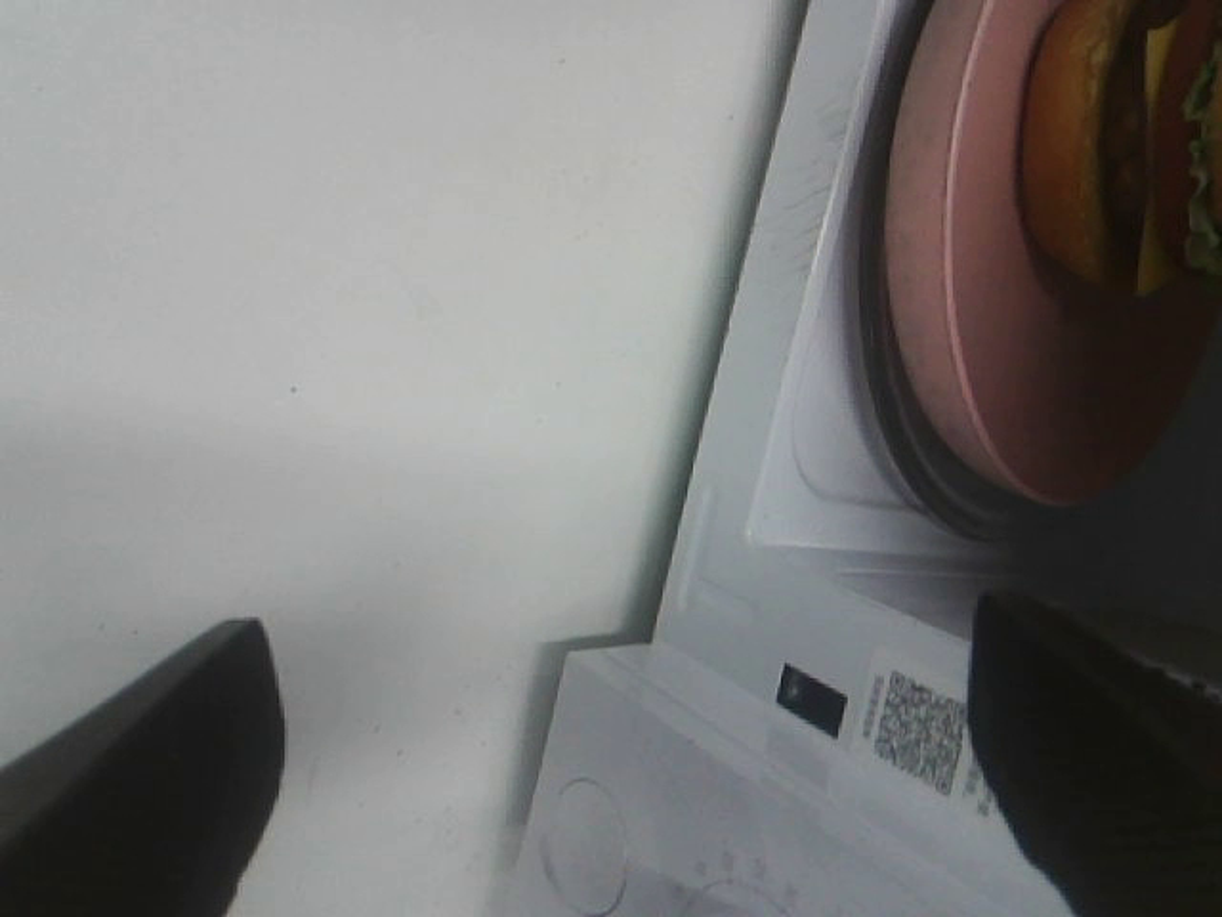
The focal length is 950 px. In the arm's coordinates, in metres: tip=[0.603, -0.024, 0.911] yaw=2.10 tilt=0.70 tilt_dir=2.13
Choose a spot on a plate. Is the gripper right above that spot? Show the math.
Plate: pixel (993, 363)
Spot straight below the gripper: (194, 391)
Gap right in the image: about 0.226 m
Gap up in the image: about -0.016 m (measured in the arm's xy plane; from this camera angle, the point appears above the landing spot)
Image right, in the arm's axes = (cos(yaw), sin(yaw)) = (cos(2.10), sin(2.10)) = (-0.505, 0.863)
Image up, in the arm's axes = (-sin(yaw), cos(yaw)) = (-0.863, -0.505)
Move = gap right * image right + gap up * image up = 0.226 * (-0.505, 0.863) + (-0.016) * (-0.863, -0.505) = (-0.100, 0.203) m
Target = tip + move = (0.603, -0.024) + (-0.100, 0.203) = (0.503, 0.179) m
Distance to move = sqrt((-0.100)^2 + 0.203^2) = 0.226 m
Lined up (within 0.02 m)? 0.226 >= 0.02, so no
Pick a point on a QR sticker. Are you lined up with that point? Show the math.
QR sticker: pixel (917, 726)
Spot straight below the gripper: (194, 391)
Gap right in the image: about 0.104 m
Gap up in the image: about -0.066 m
Image right, in the arm's axes = (cos(yaw), sin(yaw)) = (cos(2.10), sin(2.10)) = (-0.505, 0.863)
Image up, in the arm's axes = (-sin(yaw), cos(yaw)) = (-0.863, -0.505)
Move = gap right * image right + gap up * image up = 0.104 * (-0.505, 0.863) + (-0.066) * (-0.863, -0.505) = (0.004, 0.123) m
Target = tip + move = (0.603, -0.024) + (0.004, 0.123) = (0.607, 0.099) m
Distance to move = sqrt(0.004^2 + 0.123^2) = 0.123 m
Lined up (within 0.02 m)? 0.123 >= 0.02, so no
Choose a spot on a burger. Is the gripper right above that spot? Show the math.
Burger: pixel (1117, 144)
Spot straight below the gripper: (194, 391)
Gap right in the image: about 0.243 m
Gap up in the image: about 0.053 m
Image right, in the arm's axes = (cos(yaw), sin(yaw)) = (cos(2.10), sin(2.10)) = (-0.505, 0.863)
Image up, in the arm's axes = (-sin(yaw), cos(yaw)) = (-0.863, -0.505)
Move = gap right * image right + gap up * image up = 0.243 * (-0.505, 0.863) + 0.053 * (-0.863, -0.505) = (-0.168, 0.183) m
Target = tip + move = (0.603, -0.024) + (-0.168, 0.183) = (0.435, 0.159) m
Distance to move = sqrt((-0.168)^2 + 0.183^2) = 0.248 m
Lined up (within 0.02 m)? 0.248 >= 0.02, so no
